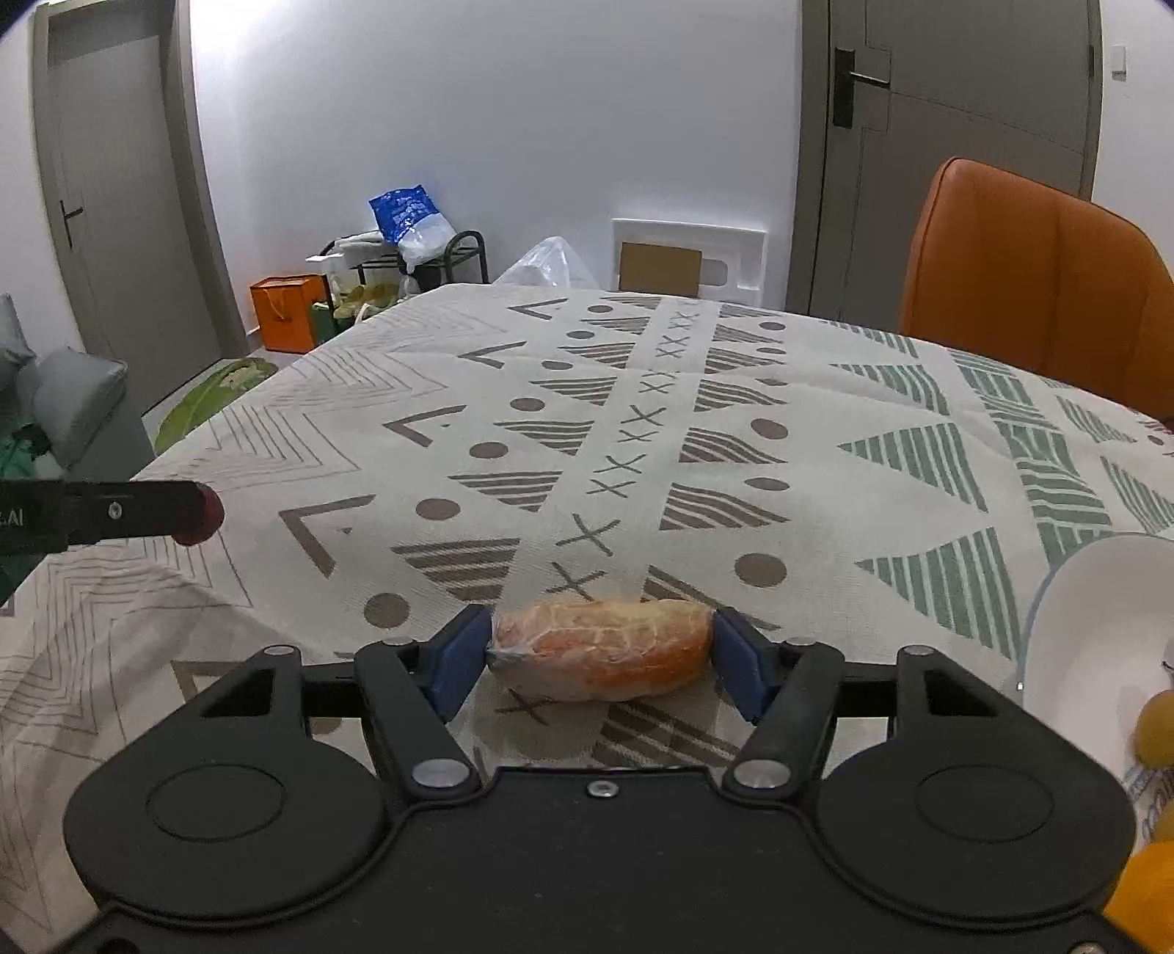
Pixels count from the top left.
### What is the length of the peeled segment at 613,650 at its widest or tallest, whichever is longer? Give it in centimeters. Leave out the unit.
5.3

